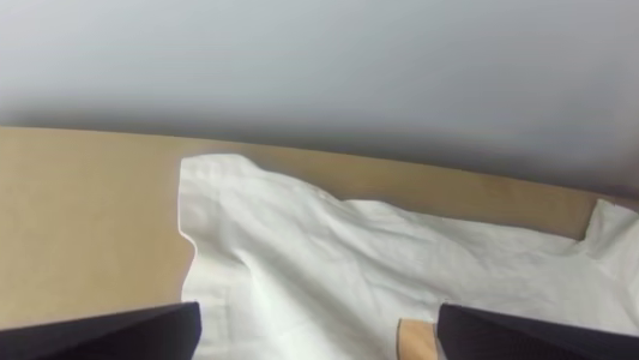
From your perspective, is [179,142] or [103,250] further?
[179,142]

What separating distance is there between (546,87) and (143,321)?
552mm

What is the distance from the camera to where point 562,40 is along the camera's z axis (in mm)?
431

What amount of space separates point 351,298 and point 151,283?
5.36 inches

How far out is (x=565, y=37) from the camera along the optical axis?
1.408 feet

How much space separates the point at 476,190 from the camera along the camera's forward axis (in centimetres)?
40.7

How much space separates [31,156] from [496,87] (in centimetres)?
50.9

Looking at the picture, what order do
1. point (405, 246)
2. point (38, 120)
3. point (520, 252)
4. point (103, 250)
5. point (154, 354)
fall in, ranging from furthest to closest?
1. point (38, 120)
2. point (520, 252)
3. point (405, 246)
4. point (103, 250)
5. point (154, 354)

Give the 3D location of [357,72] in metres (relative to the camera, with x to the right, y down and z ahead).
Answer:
(0.042, -0.119, 0.447)

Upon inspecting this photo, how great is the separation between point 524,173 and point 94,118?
624 millimetres

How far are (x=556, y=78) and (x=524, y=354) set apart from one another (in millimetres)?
521

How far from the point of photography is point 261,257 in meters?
0.266

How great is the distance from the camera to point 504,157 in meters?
0.579

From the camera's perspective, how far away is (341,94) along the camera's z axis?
46.6 cm

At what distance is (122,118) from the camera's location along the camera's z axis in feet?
1.449

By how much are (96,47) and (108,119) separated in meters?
0.095

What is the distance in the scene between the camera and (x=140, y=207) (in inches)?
11.16

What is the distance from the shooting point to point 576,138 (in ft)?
1.849

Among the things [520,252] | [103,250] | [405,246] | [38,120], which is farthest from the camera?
[38,120]

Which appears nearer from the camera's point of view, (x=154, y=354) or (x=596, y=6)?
(x=154, y=354)

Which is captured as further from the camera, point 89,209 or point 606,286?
point 606,286

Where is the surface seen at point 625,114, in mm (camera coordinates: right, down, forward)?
(496, -116, 534)

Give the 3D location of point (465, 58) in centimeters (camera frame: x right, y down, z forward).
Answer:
(16.9, -14.3, 44.6)
